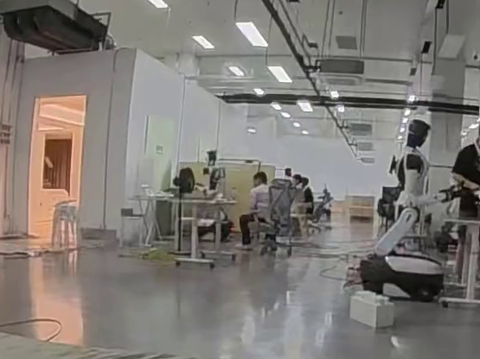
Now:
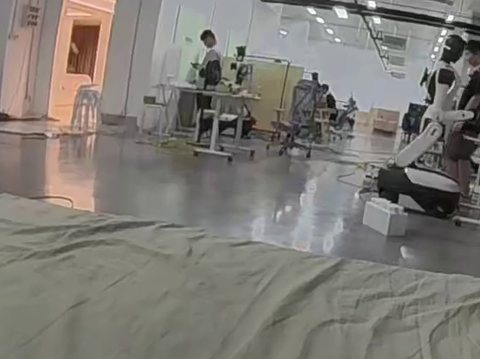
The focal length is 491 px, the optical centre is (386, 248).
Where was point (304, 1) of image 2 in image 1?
[268, 98]
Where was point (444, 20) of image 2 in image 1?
[405, 101]
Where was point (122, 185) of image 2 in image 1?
[108, 302]
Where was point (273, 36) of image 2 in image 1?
[242, 135]
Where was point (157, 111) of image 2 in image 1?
[136, 223]
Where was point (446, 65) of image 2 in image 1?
[412, 150]
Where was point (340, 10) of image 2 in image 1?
[304, 104]
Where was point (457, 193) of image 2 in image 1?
[440, 275]
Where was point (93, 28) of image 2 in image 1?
[66, 142]
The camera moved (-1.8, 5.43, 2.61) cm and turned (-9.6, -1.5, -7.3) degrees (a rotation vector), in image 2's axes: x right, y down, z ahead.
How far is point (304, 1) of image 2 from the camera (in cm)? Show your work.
In image 1: (268, 98)
Lens distortion: too large to triangulate
Estimated depth ≈ 689.8 cm
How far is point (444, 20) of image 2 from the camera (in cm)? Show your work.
In image 1: (405, 101)
Lens distortion: too large to triangulate
Estimated depth ≈ 695.7 cm
